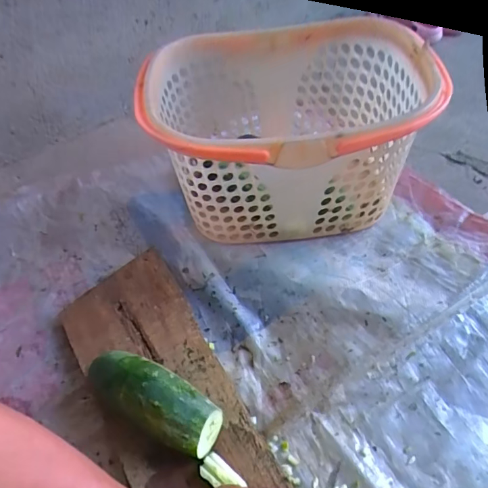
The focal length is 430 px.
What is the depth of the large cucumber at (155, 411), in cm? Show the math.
Opposite edges: (92, 360), (216, 438)
Actual span ≈ 16.6 cm
Span in pixels = √((216 − 92)² + (438 − 360)²) = 146 px
Depth = focal length × actual span / span in pixels = 430 × 16.6 / 146 = 48.9 cm
